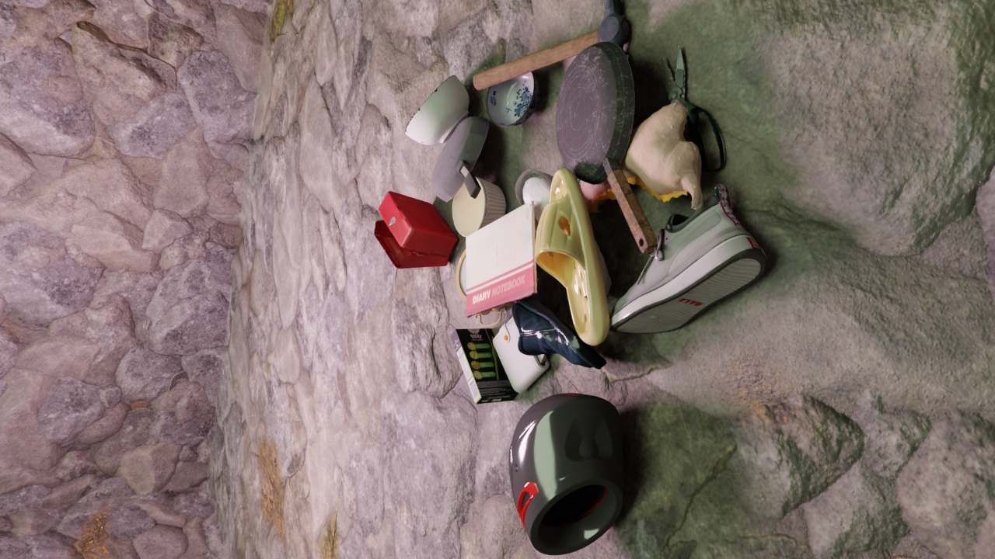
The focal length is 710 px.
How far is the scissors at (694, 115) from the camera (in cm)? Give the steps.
Opposite edges: (666, 58), (717, 172)
Real span across the line of sight: about 16.9 cm
Span in pixels = sqrt((717 - 666)^2 + (172 - 58)^2) = 125 px
Depth = focal length * real span / span in pixels = 710 * 16.9 / 125 = 96.0 cm
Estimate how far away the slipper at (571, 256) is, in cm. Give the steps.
Opposite edges: (553, 176), (603, 341)
Real span across the line of sight: about 24.8 cm
Span in pixels = sqrt((603 - 553)^2 + (341 - 176)^2) = 172 px
Depth = focal length * real span / span in pixels = 710 * 24.8 / 172 = 102.4 cm
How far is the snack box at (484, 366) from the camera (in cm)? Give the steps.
Opposite edges: (469, 328), (497, 402)
Real span across the line of sight: about 14.5 cm
Span in pixels = sqrt((497 - 469)^2 + (402 - 328)^2) = 79 px
Depth = focal length * real span / span in pixels = 710 * 14.5 / 79 = 130.3 cm
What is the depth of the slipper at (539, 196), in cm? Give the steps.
Opposite edges: (516, 183), (611, 279)
Real span across the line of sight: about 21.5 cm
Span in pixels = sqrt((611 - 516)^2 + (279 - 183)^2) = 135 px
Depth = focal length * real span / span in pixels = 710 * 21.5 / 135 = 113.1 cm
